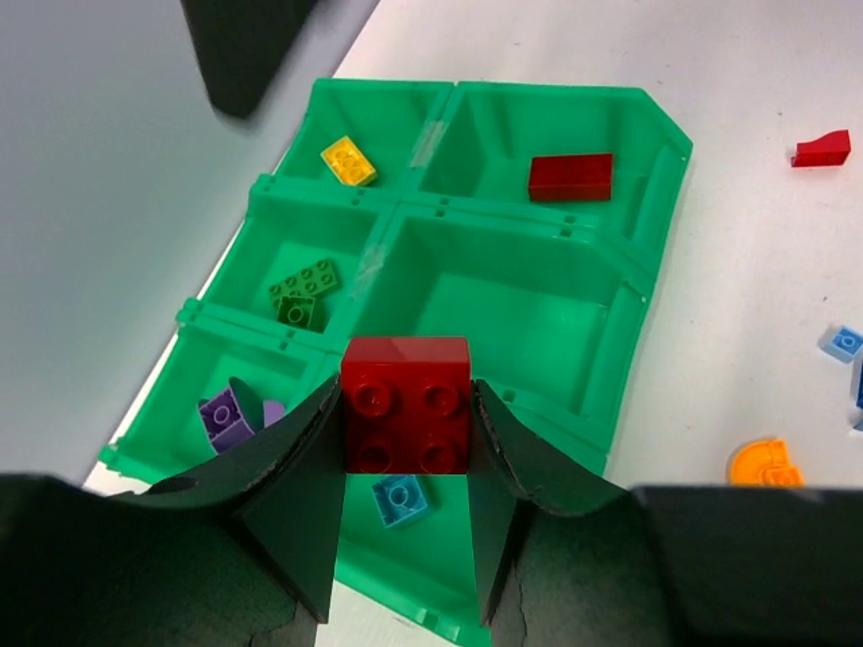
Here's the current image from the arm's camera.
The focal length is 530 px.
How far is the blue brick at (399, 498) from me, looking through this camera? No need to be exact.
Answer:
354 mm
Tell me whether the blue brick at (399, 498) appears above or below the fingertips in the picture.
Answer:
below
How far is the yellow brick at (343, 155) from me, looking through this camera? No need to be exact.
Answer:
509 mm
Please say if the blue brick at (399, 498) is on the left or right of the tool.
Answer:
left
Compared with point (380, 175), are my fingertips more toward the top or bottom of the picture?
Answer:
bottom
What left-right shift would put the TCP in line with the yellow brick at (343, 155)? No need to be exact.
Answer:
left by 83 mm
